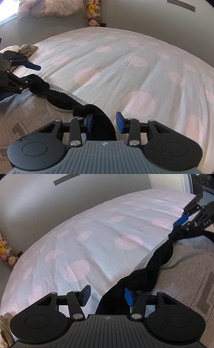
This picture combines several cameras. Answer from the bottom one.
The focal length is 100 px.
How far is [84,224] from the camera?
0.46 metres

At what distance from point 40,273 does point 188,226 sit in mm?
437

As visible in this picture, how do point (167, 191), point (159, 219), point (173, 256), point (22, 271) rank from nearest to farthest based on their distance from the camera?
1. point (173, 256)
2. point (159, 219)
3. point (22, 271)
4. point (167, 191)

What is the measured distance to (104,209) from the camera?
22.52 inches

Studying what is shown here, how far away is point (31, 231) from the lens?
1171 millimetres

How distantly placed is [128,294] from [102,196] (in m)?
1.65

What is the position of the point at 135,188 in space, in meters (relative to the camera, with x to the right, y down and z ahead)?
(0.530, -1.410, 1.446)

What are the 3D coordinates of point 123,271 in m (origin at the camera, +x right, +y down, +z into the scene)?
(0.030, 0.015, 0.183)

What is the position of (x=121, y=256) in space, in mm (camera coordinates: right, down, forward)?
(31, -13, 211)

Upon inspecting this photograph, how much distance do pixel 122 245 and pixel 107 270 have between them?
0.267ft

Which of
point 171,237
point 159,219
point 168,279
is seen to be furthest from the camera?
point 159,219

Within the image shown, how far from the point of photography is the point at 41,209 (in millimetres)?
1074

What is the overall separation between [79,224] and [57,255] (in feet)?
0.80

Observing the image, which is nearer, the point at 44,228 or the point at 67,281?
the point at 67,281

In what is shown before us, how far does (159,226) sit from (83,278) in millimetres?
252

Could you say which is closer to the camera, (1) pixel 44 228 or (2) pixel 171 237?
(2) pixel 171 237

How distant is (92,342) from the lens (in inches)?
1.53

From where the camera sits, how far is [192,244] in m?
0.17

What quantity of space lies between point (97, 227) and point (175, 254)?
29.6 cm

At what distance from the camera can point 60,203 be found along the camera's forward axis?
1.16 meters

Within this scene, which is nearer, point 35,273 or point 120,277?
point 120,277

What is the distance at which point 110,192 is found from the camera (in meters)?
1.34

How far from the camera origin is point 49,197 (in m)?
1.03
